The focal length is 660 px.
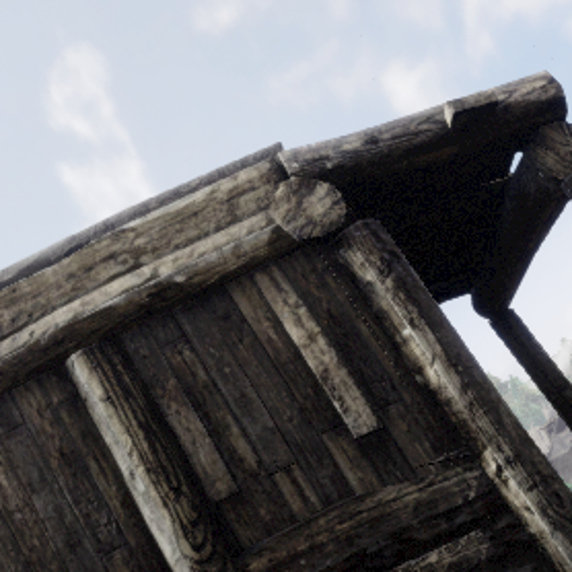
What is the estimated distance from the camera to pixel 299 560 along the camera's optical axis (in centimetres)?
479

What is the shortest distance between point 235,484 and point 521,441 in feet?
7.36

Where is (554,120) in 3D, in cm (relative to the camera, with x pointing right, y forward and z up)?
(236, 584, 143)

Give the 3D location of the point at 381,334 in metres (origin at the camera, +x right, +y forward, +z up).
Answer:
(0.78, 5.34, -0.40)

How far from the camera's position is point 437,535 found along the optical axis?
4.67m

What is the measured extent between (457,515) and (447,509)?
101mm

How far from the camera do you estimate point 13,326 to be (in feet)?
19.6

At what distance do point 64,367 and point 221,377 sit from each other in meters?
1.26

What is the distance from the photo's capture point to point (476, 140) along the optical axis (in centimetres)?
581

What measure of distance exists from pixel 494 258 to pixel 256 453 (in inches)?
163

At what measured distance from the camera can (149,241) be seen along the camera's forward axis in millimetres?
6024

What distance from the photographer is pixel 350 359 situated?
5.31 m

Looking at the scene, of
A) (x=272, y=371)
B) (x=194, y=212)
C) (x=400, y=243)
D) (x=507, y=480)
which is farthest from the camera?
(x=400, y=243)

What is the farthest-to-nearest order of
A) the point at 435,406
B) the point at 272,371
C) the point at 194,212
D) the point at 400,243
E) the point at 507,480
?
the point at 400,243 → the point at 194,212 → the point at 272,371 → the point at 435,406 → the point at 507,480

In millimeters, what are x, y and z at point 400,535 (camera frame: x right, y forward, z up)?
(851, 4724, -1898)

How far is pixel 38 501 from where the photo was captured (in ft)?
17.7

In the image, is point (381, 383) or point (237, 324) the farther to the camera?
point (237, 324)

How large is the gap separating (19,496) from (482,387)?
3721mm

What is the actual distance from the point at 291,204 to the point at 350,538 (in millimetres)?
2723

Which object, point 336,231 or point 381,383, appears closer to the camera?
point 381,383

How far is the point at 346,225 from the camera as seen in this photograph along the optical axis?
5.68 m

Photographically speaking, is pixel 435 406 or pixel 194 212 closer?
pixel 435 406

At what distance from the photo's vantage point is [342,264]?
18.3ft
